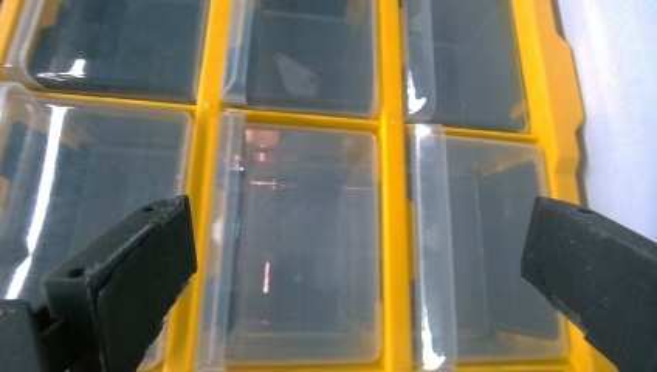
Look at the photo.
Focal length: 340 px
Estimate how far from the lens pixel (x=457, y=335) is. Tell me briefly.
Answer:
Looking through the camera, pixel (x=457, y=335) is about 160 mm away.
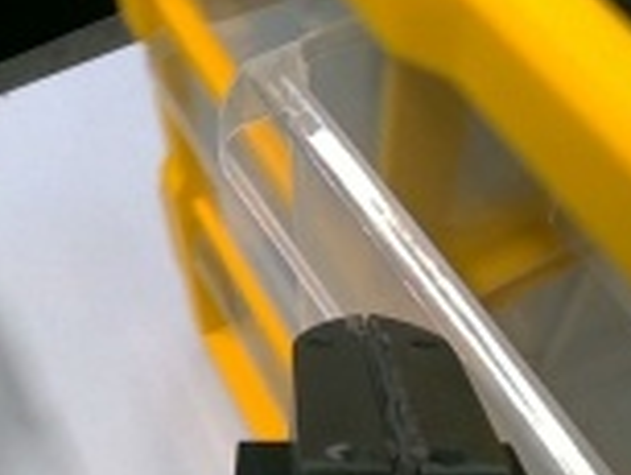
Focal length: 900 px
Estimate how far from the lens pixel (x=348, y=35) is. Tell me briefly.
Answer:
Looking through the camera, pixel (x=348, y=35) is about 136 mm away.
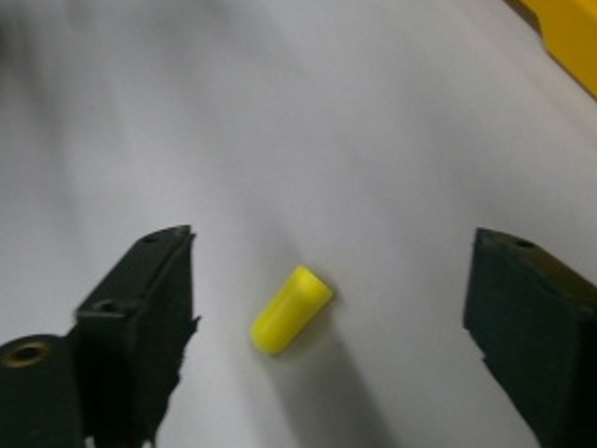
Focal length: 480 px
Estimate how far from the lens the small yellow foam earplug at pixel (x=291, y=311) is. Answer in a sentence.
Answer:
Looking through the camera, the small yellow foam earplug at pixel (x=291, y=311) is about 128 mm away.
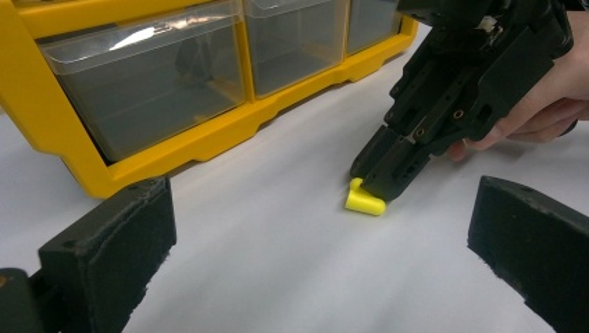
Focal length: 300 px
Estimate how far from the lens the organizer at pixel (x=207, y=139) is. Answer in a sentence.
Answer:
Looking through the camera, the organizer at pixel (x=207, y=139) is about 227 mm away.
